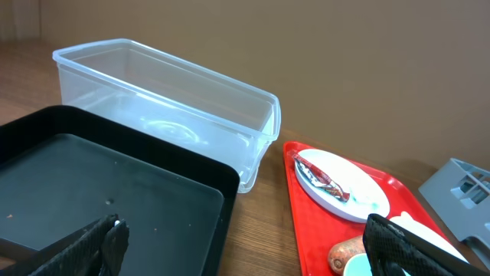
Teleop check — nudging the hand 0.1 meters forward, would it still be short of the red tray at (322, 229)?
(A) Yes
(B) No
Answer:
(A) Yes
Looking at the image, how far left or right of the fingertips is the black tray at (87, 169)?
(A) 0.197 meters to the left
(B) 0.197 meters to the right
Answer:
(A) 0.197 meters to the left
For the tool to point directly at the red tray at (322, 229), does it move up or down in the camera picture?
(A) up
(B) down
Answer:
(B) down
